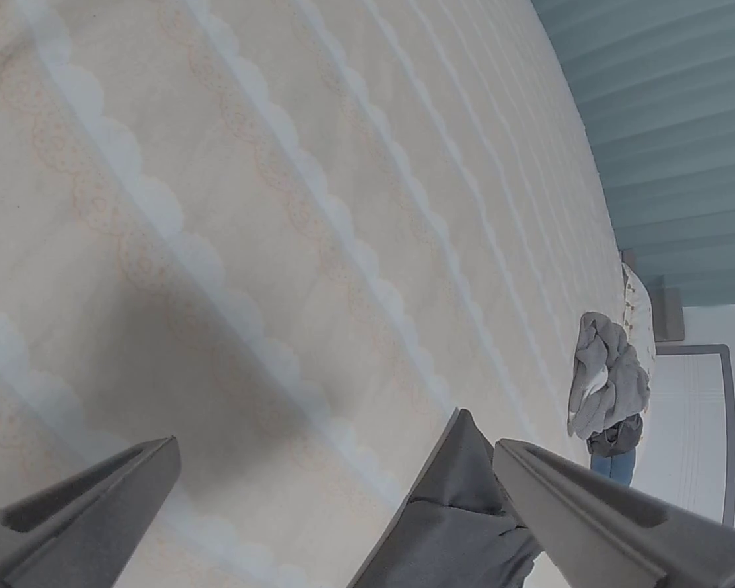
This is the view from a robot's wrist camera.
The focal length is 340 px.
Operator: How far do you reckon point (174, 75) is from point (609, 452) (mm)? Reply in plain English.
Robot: The real-world distance between point (174, 75) and point (609, 452) is approximately 893 mm.
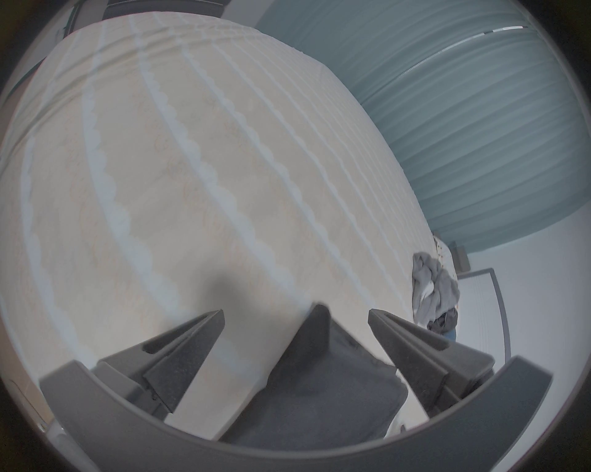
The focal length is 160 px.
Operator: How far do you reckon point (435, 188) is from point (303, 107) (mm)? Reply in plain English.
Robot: The real-world distance between point (435, 188) and point (303, 107) is approximately 1423 mm.
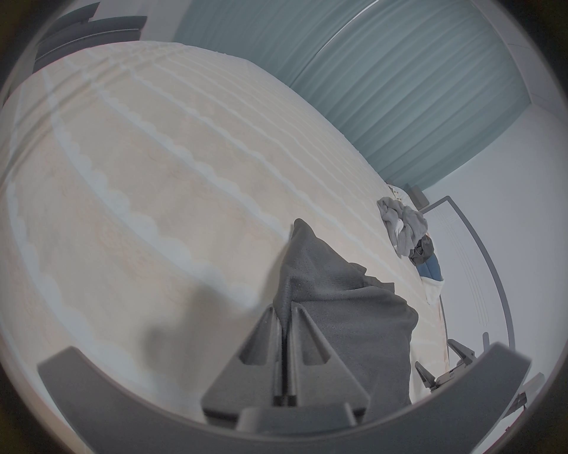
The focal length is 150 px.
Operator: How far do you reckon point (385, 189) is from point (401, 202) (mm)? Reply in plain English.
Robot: The real-world distance between point (385, 189) and point (401, 202) is approximately 433 mm.
